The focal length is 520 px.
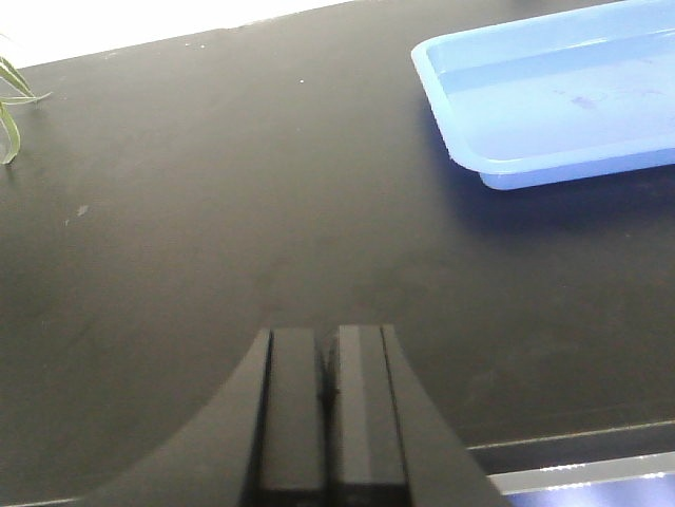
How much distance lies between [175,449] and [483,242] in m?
0.276

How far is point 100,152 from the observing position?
540mm

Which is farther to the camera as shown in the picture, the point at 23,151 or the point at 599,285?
the point at 23,151

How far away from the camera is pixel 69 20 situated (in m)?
0.817

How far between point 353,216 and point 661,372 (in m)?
0.202

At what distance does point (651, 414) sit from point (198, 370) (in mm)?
219

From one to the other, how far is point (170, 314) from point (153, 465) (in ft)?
0.883

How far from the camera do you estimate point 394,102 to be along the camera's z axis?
49.4cm

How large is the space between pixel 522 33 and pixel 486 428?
1.337 ft

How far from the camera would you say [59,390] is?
296mm

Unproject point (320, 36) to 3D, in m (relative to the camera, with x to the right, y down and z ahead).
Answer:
(-0.008, -0.261, 0.696)

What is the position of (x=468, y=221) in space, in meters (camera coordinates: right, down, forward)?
(0.093, -0.006, 0.340)

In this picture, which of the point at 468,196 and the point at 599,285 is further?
the point at 468,196

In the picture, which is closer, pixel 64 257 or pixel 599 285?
pixel 599 285

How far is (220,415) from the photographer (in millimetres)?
82

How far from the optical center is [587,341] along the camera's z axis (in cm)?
25.4

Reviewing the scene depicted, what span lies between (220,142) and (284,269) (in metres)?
0.215

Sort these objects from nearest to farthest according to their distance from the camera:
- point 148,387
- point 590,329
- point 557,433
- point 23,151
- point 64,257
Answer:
point 557,433, point 590,329, point 148,387, point 64,257, point 23,151

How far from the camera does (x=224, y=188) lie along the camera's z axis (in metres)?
0.435

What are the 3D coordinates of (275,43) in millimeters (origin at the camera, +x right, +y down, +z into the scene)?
(-68, -255, 708)

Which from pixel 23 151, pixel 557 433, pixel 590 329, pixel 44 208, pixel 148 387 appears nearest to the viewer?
pixel 557 433

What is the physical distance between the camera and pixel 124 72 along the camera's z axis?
73.5cm

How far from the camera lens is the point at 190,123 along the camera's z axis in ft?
1.821
